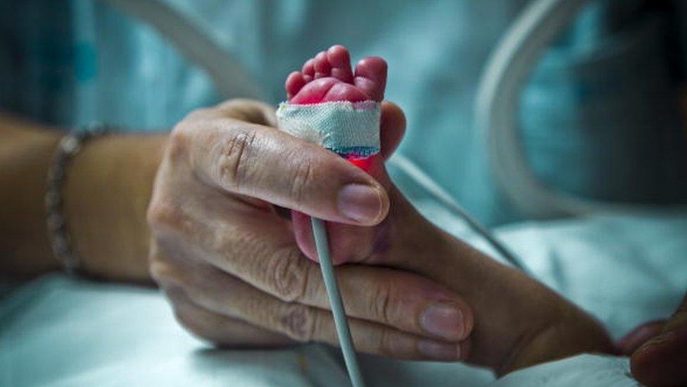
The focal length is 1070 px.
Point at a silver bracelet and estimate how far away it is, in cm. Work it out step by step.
Position in the image: (58, 193)
Opposite edges: (65, 271), (73, 131)
Apparent span = sqrt((73 - 65)**2 + (271 - 131)**2) = 140 px
True span ~ 5.2 cm
Distance from the camera = focal length * true span / apparent span = 1070 * 5.2 / 140 = 39.7 cm
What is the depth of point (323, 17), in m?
0.431
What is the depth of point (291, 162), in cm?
24.7
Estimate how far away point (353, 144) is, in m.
0.244
